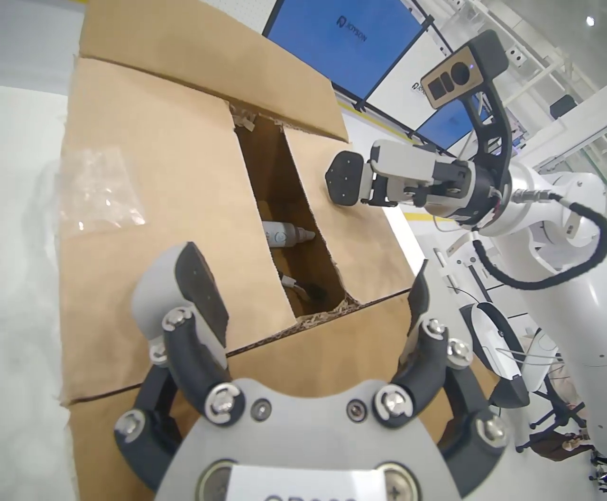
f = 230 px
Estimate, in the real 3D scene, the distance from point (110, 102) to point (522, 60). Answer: 674.3 cm
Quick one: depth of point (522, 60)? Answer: 383.9 cm
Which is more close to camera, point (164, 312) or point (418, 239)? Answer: point (164, 312)
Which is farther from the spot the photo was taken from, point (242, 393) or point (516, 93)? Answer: point (516, 93)
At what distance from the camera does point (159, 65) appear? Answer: 18.4 cm
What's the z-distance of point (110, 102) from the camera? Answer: 14.6 cm
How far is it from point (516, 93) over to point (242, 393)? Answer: 685.2 cm
